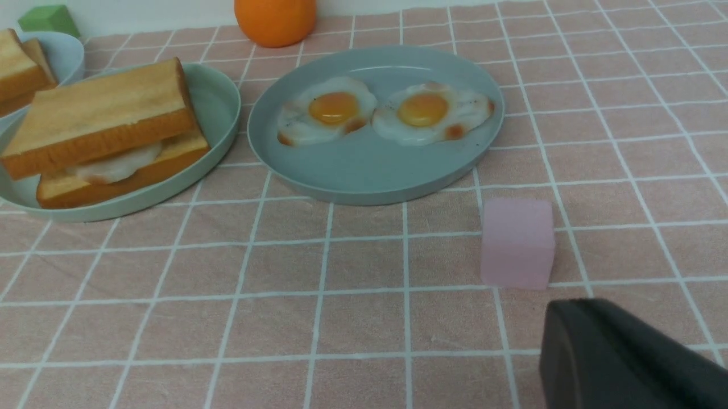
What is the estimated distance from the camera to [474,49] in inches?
18.00

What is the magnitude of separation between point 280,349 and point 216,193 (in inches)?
5.37

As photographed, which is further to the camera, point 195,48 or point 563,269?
point 195,48

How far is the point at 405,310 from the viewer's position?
271mm

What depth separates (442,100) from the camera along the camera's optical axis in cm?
38.9

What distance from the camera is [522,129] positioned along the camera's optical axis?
1.220ft

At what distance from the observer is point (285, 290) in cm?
28.8

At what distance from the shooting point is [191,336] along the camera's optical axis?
273mm

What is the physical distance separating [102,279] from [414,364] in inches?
7.61

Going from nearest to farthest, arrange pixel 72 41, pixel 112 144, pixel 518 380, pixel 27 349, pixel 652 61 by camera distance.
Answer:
pixel 518 380 < pixel 27 349 < pixel 112 144 < pixel 652 61 < pixel 72 41

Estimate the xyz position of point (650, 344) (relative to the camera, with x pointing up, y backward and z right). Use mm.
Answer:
(-23, -92, 49)

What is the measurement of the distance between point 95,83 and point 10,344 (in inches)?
8.28

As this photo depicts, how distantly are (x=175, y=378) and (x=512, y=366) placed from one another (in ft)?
0.539

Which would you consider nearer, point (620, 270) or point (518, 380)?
point (518, 380)

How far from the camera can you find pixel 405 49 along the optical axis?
436 mm

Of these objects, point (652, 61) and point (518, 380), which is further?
point (652, 61)

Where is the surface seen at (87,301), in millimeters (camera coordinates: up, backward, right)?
(-50, -296, -164)

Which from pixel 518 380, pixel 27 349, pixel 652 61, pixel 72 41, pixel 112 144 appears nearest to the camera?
pixel 518 380

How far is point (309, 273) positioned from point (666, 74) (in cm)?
31.8

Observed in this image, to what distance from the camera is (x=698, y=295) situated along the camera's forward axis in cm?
26.2

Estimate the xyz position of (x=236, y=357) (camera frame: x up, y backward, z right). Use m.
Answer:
(-0.072, -0.261, -0.070)

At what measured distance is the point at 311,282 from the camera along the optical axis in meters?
0.290

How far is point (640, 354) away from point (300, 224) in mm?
252
